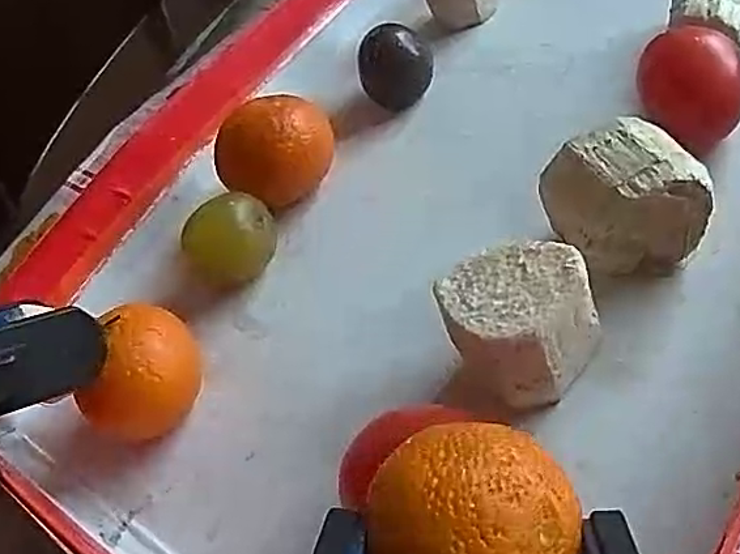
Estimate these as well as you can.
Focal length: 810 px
**How wide is the green grape at <226, 237> where the fingers would close on it?**
About 2.6 cm

**Is the orange at <473, 514> or the green grape at <226, 237> the nearer one?**
The orange

